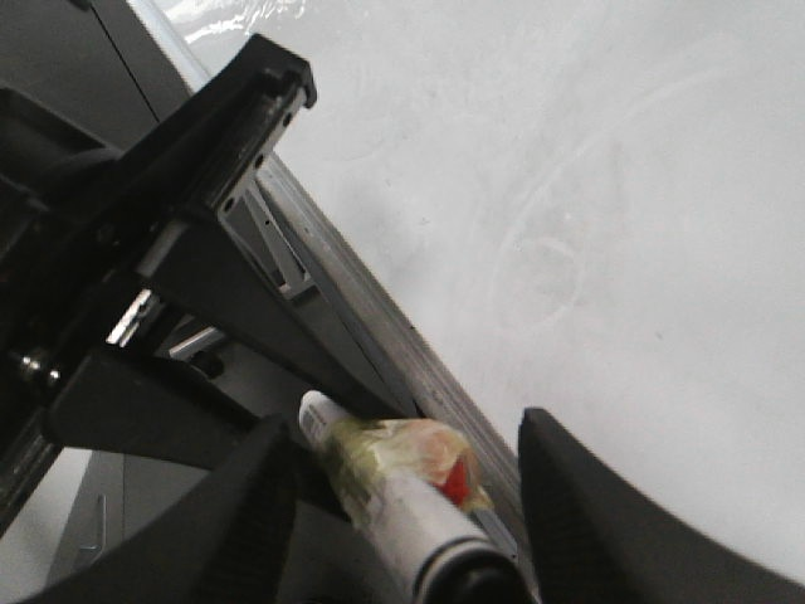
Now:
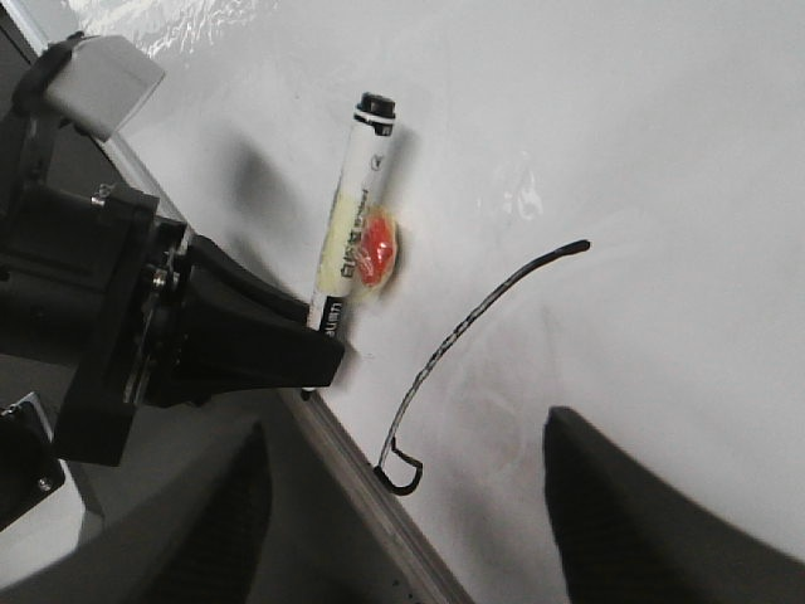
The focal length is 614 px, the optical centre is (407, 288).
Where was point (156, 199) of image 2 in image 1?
moved
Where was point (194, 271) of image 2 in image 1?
moved
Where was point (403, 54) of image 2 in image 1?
out of view
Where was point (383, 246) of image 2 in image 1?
moved
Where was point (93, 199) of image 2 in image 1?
moved
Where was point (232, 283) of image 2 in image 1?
moved
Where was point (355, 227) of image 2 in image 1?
moved
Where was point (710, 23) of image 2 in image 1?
out of view
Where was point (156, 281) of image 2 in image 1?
moved
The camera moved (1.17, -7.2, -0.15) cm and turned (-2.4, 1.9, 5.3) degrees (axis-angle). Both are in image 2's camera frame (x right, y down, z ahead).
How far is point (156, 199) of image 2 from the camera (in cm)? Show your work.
Match in image 1: it moved, so can't triangulate
Depth by eye ≈ 22.5 cm
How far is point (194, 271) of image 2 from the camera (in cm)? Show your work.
Match in image 1: it moved, so can't triangulate
Depth by eye ≈ 23.4 cm
